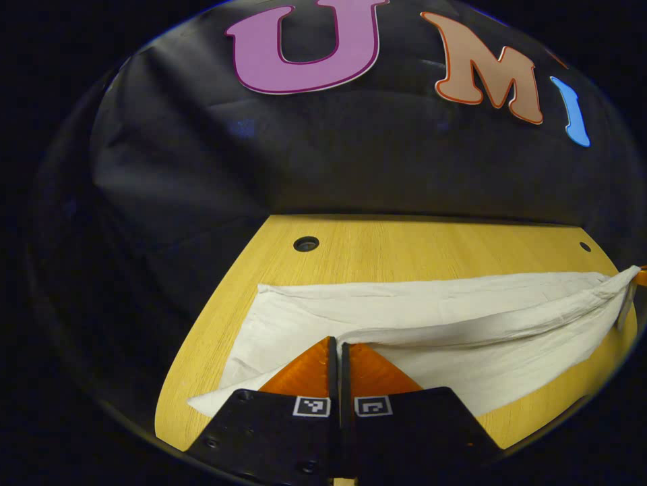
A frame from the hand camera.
### Pixel <178, 368> is how far from the camera? [centimeters]
21.3

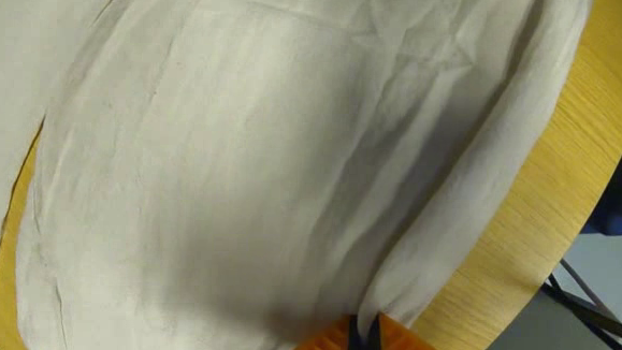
### Pixel <86, 272> is how far from the camera? [centimeters]
15.2

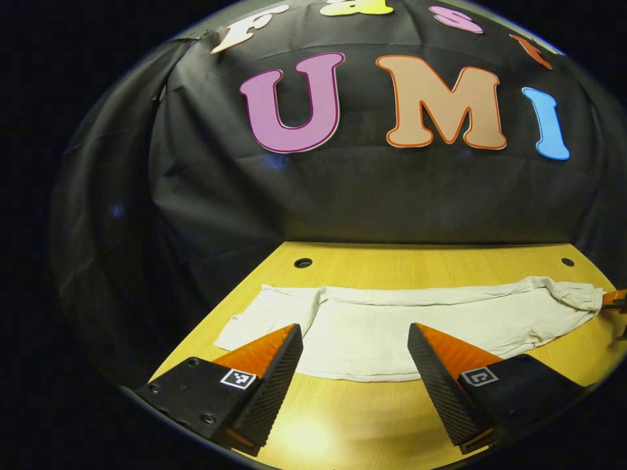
### Pixel <460, 305> is how far from the camera? [centimeters]
31.1

